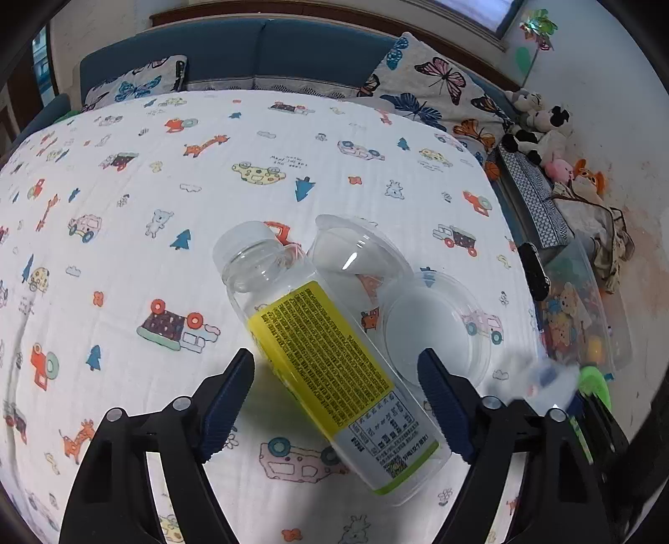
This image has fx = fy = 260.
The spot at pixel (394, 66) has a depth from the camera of 25.5 inches.
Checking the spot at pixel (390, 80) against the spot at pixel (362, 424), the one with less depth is the spot at pixel (362, 424).
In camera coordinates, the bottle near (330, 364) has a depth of 4.0 inches.
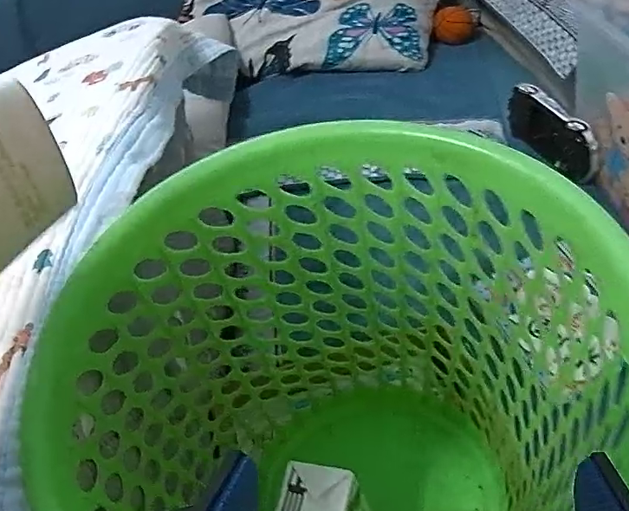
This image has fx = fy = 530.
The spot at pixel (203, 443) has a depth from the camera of 12.5 inches.
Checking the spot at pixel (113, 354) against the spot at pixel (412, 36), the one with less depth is the spot at pixel (113, 354).
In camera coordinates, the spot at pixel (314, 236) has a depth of 12.6 inches.
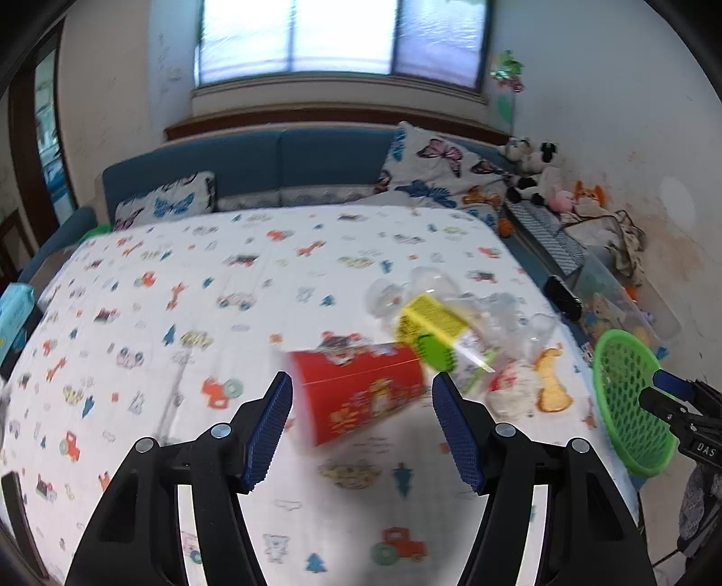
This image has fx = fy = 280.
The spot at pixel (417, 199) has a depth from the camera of 42.0 inches.
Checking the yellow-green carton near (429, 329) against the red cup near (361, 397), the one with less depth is the red cup.
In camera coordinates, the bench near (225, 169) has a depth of 40.9 inches.
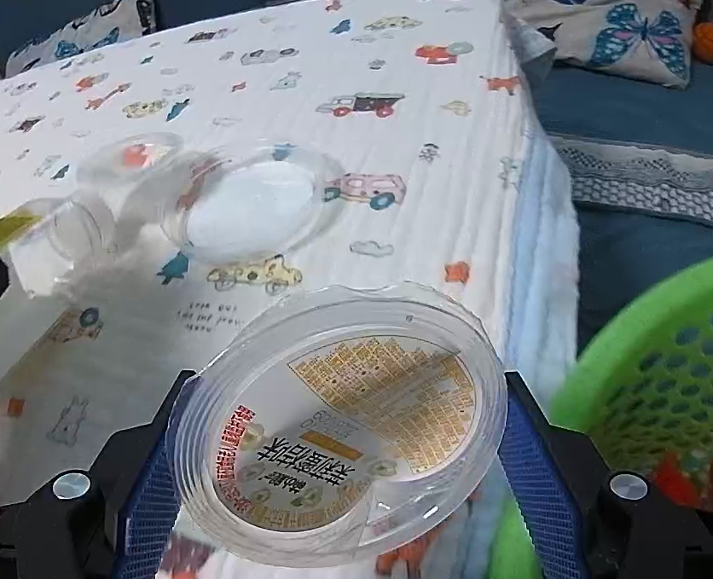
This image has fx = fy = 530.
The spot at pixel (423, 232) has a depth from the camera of 9.7 inches.
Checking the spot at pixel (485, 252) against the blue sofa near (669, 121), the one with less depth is the spot at pixel (485, 252).
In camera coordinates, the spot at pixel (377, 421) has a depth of 4.0 inches.
